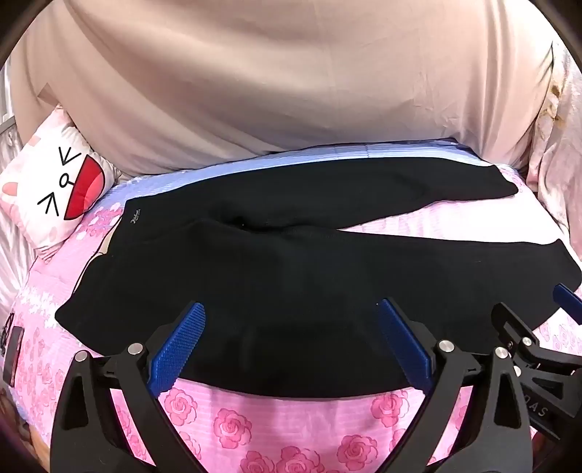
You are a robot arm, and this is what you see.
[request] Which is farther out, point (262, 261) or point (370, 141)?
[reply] Point (370, 141) is the farther one.
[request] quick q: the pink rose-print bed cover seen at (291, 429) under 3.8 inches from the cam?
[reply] No
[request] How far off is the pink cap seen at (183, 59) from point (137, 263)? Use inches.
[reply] There isn't a pink cap in this view.
